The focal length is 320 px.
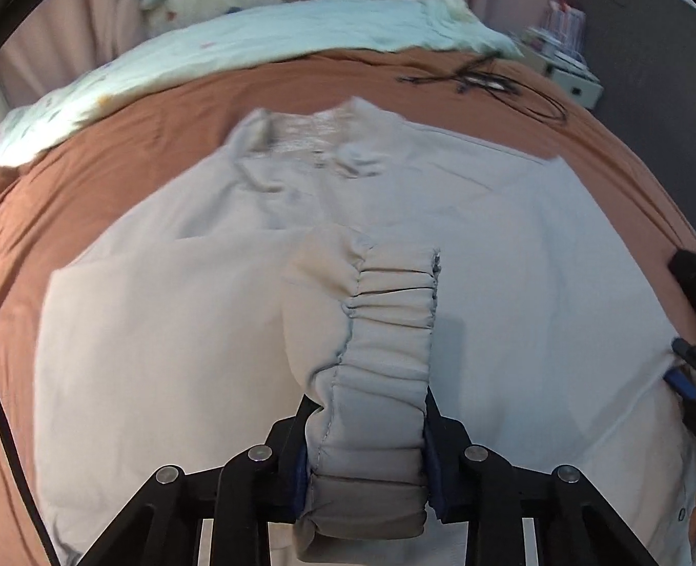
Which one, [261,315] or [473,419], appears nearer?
[473,419]

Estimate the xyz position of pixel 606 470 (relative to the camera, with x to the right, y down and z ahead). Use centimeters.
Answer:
(19.5, 13.8, 14.5)

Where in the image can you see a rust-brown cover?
(55, 201)

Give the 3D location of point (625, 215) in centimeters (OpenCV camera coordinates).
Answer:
(37.9, -10.6, 30.3)

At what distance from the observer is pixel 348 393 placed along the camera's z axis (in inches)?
3.51

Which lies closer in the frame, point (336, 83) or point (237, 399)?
point (237, 399)

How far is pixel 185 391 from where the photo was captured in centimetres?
18.7

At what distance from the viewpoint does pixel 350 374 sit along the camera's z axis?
0.09 meters

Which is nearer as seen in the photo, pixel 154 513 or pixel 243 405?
pixel 154 513

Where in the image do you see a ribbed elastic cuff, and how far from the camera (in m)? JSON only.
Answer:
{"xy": [388, 344], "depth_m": 0.097}

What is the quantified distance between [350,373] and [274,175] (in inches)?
10.27

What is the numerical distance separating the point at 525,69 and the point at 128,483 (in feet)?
3.36

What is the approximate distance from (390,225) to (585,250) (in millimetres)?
210

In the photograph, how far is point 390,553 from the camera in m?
0.13

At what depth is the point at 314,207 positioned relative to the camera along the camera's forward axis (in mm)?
280

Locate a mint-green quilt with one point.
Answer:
(270, 42)

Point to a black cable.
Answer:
(491, 81)

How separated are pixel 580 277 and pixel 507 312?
0.11 meters

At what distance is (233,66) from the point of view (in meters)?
0.47

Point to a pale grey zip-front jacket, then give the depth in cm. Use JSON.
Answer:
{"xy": [167, 344], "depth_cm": 20.4}

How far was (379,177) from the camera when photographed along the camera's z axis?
0.30 metres

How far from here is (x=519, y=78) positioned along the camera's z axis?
1.694 ft
